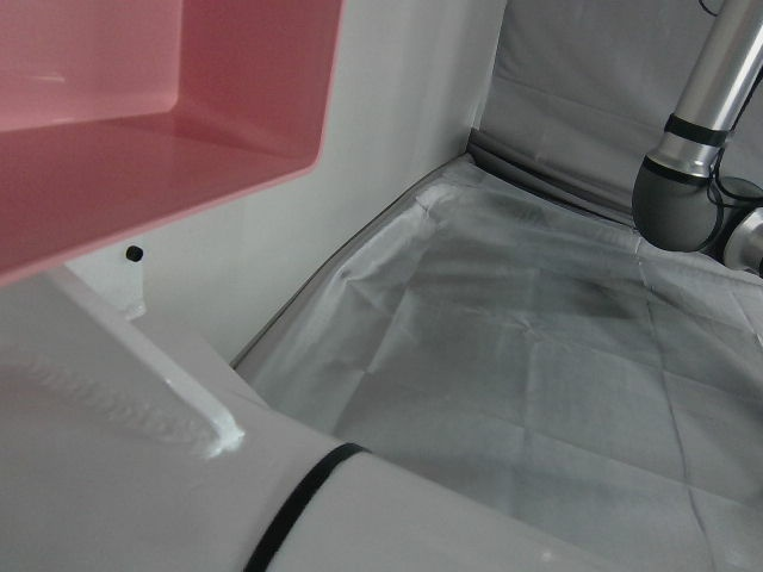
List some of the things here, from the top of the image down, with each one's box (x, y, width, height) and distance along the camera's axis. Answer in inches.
1. pink plastic bin: [0, 0, 342, 284]; 12.2 in
2. gray fabric sheet: [473, 0, 290, 213]; 48.0 in
3. gray fabric sheet: [238, 157, 525, 415]; 27.5 in

